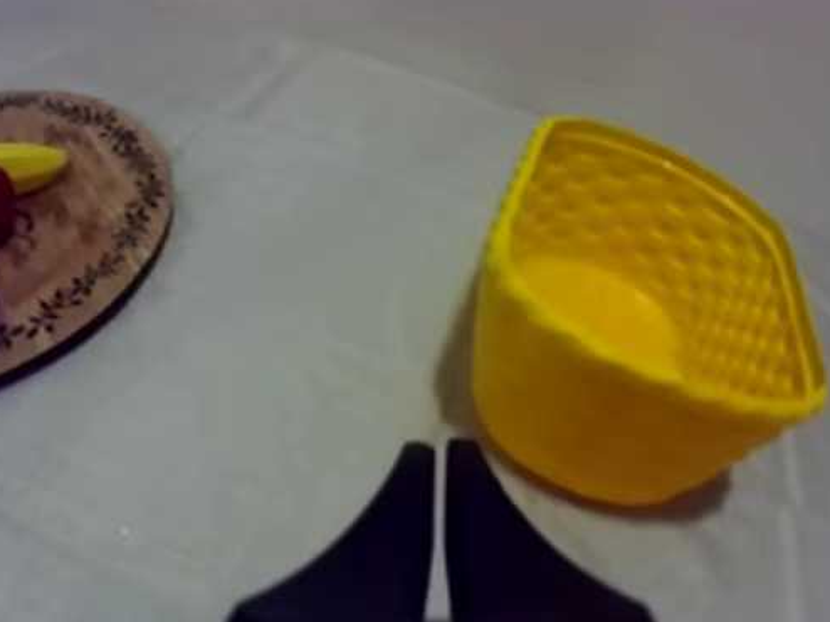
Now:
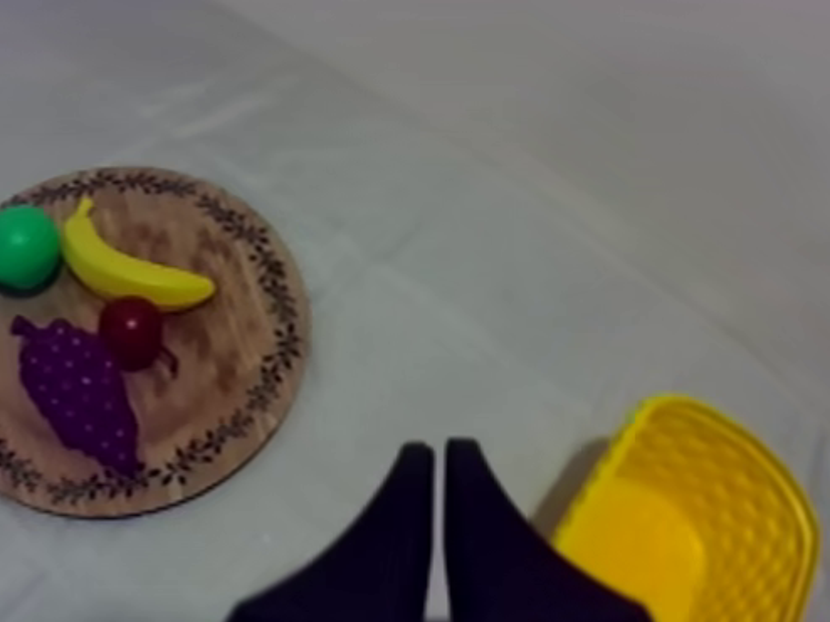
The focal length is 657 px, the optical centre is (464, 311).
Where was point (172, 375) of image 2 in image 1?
[30, 246]
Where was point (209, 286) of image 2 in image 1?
[59, 156]
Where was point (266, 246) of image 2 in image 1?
[115, 123]
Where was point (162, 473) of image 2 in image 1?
[26, 328]
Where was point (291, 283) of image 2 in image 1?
[145, 144]
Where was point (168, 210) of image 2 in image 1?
[12, 120]
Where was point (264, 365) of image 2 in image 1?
[128, 212]
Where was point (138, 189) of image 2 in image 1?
out of view
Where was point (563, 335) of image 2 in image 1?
[440, 152]
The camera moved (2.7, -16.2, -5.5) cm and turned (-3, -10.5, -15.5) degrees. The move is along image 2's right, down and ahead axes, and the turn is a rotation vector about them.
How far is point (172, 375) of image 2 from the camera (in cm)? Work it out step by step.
In image 1: (30, 246)
Lens distortion: too large to triangulate
Depth by eye ≈ 41.8 cm
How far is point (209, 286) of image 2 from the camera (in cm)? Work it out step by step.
In image 1: (59, 156)
Lens distortion: too large to triangulate
Depth by eye ≈ 44.7 cm
